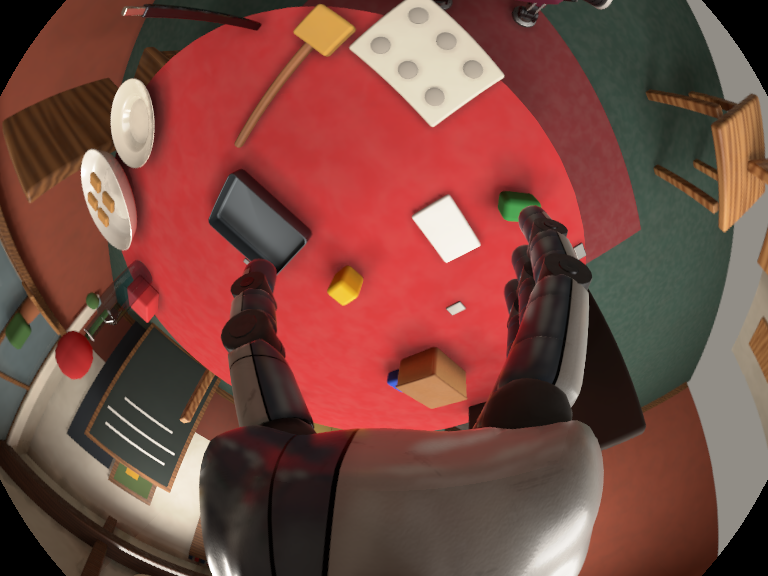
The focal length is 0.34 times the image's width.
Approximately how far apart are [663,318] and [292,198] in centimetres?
256.4

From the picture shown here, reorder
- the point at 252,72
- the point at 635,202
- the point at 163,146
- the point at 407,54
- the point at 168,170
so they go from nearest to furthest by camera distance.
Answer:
the point at 407,54
the point at 252,72
the point at 163,146
the point at 168,170
the point at 635,202

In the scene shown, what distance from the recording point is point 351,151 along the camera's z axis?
0.292 metres

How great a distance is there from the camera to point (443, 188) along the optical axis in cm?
30.6

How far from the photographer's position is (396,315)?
1.538ft

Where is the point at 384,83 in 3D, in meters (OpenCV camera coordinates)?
(0.001, -0.233, 0.230)

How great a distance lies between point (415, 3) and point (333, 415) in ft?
3.615

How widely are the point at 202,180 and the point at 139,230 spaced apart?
0.330 metres

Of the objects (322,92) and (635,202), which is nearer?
(322,92)

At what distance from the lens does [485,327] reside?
45.4cm

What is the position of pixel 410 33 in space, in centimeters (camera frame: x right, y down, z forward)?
(2.8, -27.0, 17.8)

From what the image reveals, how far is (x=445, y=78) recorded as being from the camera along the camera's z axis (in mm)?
209

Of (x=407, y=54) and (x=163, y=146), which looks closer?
(x=407, y=54)

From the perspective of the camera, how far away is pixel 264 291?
11.4 cm

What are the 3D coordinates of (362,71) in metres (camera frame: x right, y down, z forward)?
(-0.025, -0.248, 0.222)

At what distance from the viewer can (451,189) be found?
0.305m

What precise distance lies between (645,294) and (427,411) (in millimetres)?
1729

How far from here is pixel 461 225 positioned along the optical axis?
12.85 inches

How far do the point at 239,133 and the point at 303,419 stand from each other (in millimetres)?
385

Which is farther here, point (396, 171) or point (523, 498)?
point (396, 171)

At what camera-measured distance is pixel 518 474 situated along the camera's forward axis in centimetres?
2.5

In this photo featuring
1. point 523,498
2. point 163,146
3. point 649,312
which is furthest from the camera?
point 649,312

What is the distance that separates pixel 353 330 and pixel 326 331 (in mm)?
64
